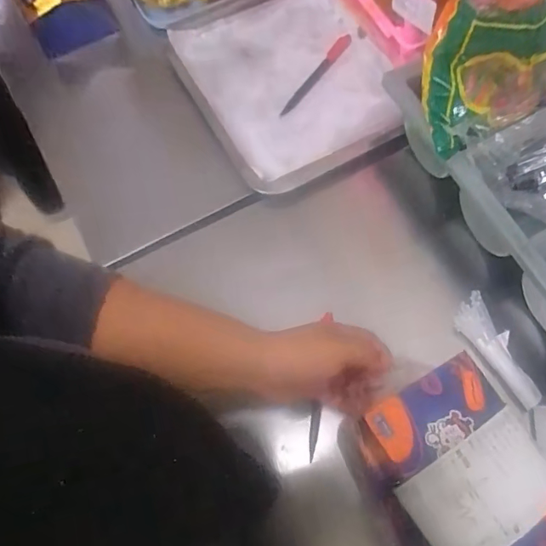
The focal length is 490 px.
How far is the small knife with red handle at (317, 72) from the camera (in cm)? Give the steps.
Opposite edges: (349, 35), (281, 116)
True size ≈ 13.5 cm
Size in pixels = sqrt((349 - 281)^2 + (116 - 35)^2) = 106 px
Depth = focal length * true size / size in pixels = 490 * 13.5 / 106 = 62.4 cm
